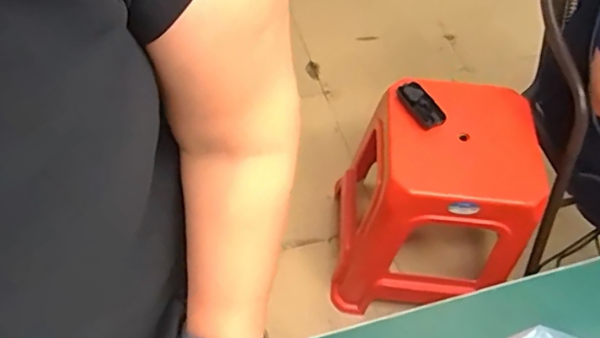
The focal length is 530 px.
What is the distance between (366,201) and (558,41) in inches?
27.47

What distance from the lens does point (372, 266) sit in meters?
1.20

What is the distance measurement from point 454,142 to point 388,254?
0.920ft

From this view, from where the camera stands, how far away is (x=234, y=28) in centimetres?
25.0

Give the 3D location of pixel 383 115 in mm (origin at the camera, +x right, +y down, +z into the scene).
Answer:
(176, -112, 1127)

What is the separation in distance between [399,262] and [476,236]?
0.26 metres

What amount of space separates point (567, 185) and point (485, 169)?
22.9cm

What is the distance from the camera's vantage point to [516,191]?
3.202ft

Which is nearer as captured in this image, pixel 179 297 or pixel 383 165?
pixel 179 297

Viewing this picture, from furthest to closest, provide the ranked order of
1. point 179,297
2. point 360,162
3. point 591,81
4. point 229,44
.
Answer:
1. point 360,162
2. point 591,81
3. point 179,297
4. point 229,44

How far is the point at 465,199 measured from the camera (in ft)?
3.19

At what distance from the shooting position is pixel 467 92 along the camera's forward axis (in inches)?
43.50

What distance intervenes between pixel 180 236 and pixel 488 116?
2.765ft

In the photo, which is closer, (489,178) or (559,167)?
(489,178)

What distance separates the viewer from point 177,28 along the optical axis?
0.25 meters

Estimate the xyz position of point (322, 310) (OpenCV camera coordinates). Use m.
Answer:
(0.057, 0.360, 1.356)

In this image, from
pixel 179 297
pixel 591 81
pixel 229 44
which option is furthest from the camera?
pixel 591 81

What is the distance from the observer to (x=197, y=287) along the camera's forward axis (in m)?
0.37

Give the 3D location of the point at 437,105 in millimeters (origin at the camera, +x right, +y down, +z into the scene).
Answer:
(273, -125, 1064)

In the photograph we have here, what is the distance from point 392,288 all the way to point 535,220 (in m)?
0.34

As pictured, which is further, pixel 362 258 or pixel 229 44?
pixel 362 258

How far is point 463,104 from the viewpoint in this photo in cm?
107.6

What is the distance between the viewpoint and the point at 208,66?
0.864 ft
